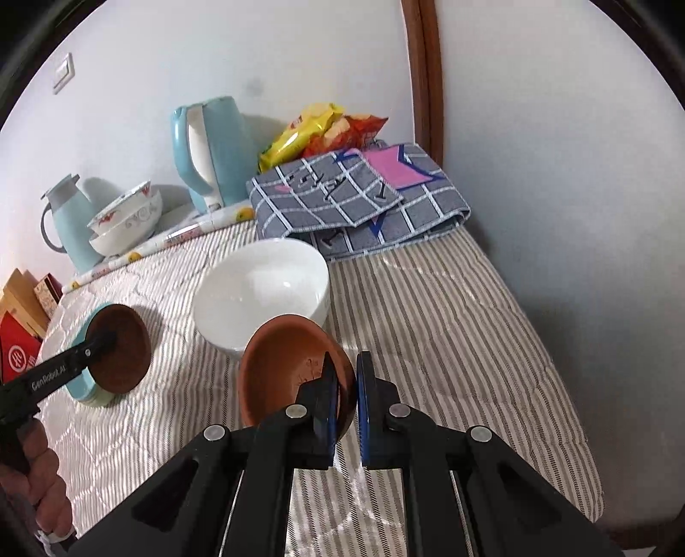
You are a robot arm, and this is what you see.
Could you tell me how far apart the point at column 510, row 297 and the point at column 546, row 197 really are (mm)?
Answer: 168
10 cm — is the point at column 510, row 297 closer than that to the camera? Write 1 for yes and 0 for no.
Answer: 0
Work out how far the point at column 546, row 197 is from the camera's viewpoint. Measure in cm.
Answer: 26.6
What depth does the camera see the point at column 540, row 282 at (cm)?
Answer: 32.5
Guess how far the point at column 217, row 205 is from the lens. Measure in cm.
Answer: 38.4
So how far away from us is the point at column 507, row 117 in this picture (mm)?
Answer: 274
